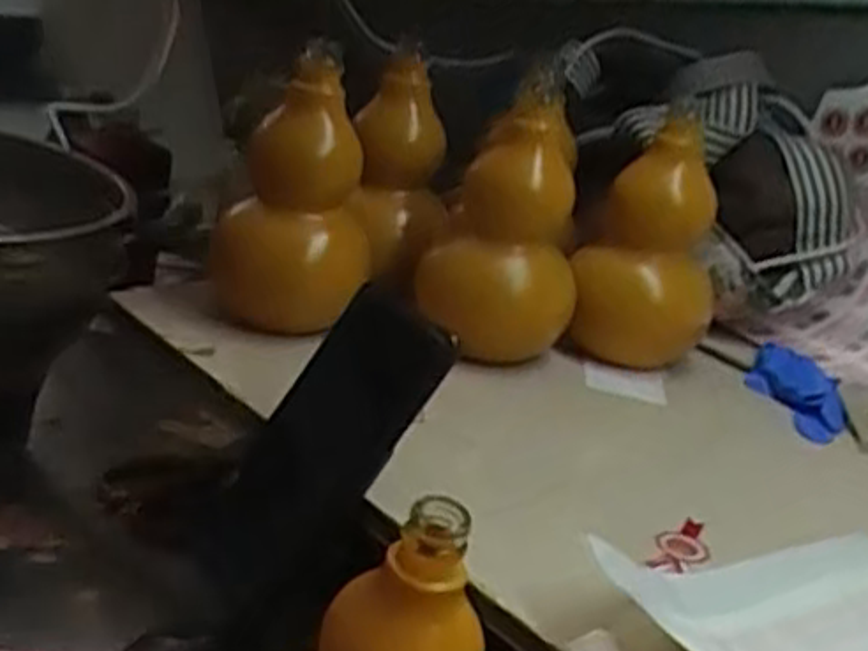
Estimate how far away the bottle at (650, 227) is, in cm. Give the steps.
Edge pixels: (670, 115), (662, 368)
Actual size ≈ 16.7 cm
Size in the image = √((670 − 662)² + (368 − 115)²) = 253 px
Focal length ≈ 1090 px
Depth = focal length × actual size / size in the image = 1090 × 16.7 / 253 = 71.9 cm
